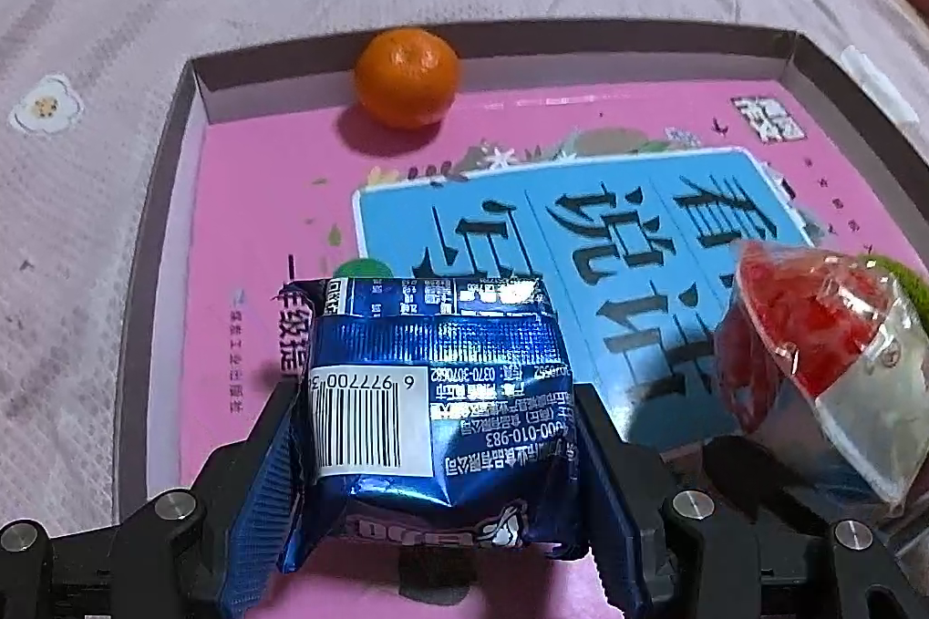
If the rule is 'grab the orange located at (407, 77) unless it is farther from the camera than the blue foil snack packet located at (440, 408)', should the orange located at (407, 77) be grabbed?
Answer:
No
If this photo were flipped upside down, would the blue foil snack packet located at (440, 408) appear below the orange located at (407, 77)?
Answer:
No
